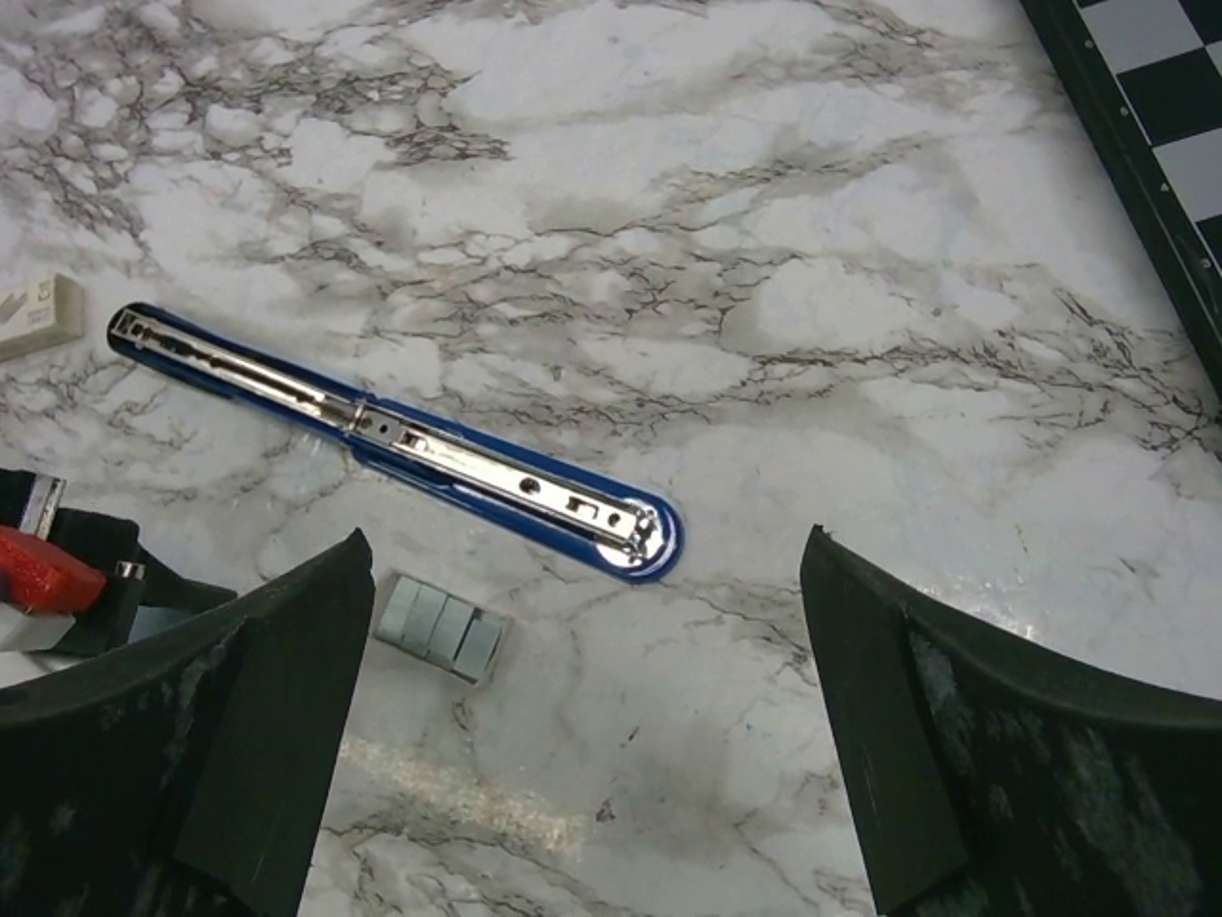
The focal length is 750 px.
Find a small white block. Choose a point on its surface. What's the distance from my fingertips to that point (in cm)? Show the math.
Where the fingertips would meet: at (585, 561), depth ≈ 14.9 cm
Small white block: at (44, 310), depth ≈ 37.6 cm
Ahead = object depth - fingertip depth = 37.6 - 14.9 = 22.7 cm
Right of the fingertips ≈ -28.4 cm
Down from the fingertips ≈ -9.7 cm
Distance = √(ahead² + right² + down²) = √(22.7² + (-28.4)² + (-9.7)²) = 37.6 cm
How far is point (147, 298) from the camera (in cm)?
38.8
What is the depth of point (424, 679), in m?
0.313
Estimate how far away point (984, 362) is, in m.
0.306
